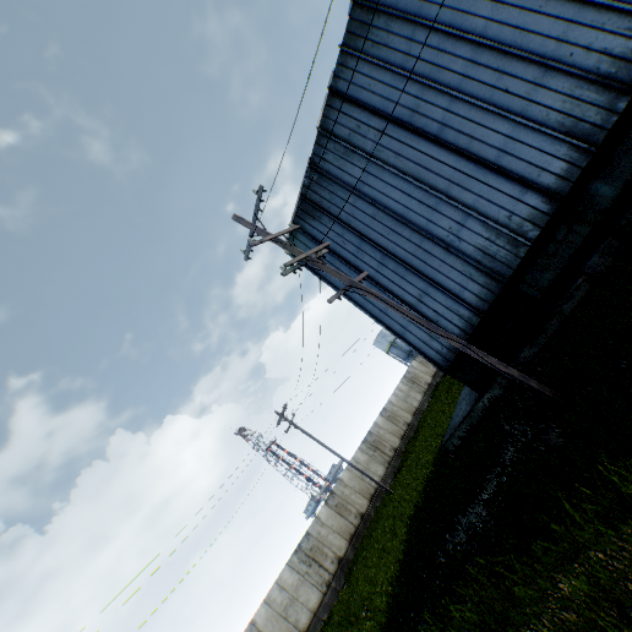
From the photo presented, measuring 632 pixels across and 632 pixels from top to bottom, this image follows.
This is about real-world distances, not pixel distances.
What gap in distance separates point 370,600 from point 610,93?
56.6 feet

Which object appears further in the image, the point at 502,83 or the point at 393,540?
the point at 393,540

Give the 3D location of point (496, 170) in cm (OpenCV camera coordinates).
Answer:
(568, -455, 1223)

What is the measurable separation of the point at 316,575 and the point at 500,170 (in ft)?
80.5

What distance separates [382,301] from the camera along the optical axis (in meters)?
9.90

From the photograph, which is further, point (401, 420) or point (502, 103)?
point (401, 420)

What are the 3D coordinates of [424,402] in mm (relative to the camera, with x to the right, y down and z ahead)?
(11191, 8832, 39786)

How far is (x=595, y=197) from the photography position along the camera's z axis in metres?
10.9

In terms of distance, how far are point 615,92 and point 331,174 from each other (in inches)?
380

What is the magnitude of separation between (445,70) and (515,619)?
560 inches

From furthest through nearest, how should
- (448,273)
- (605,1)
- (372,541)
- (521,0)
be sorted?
(372,541)
(448,273)
(521,0)
(605,1)

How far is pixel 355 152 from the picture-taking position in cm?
1556

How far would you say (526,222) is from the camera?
12.1 m

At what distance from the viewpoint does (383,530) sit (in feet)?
65.7

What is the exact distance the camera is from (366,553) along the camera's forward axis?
21.8m

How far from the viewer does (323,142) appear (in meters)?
16.4

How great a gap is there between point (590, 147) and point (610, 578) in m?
10.7

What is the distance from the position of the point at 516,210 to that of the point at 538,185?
2.92ft

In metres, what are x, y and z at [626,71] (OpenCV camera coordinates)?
(7.81, -6.14, 9.79)

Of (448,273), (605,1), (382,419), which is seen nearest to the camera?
(605,1)

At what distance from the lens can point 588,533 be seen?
5.08 m

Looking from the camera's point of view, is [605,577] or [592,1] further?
[592,1]

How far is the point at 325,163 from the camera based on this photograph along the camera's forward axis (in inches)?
656
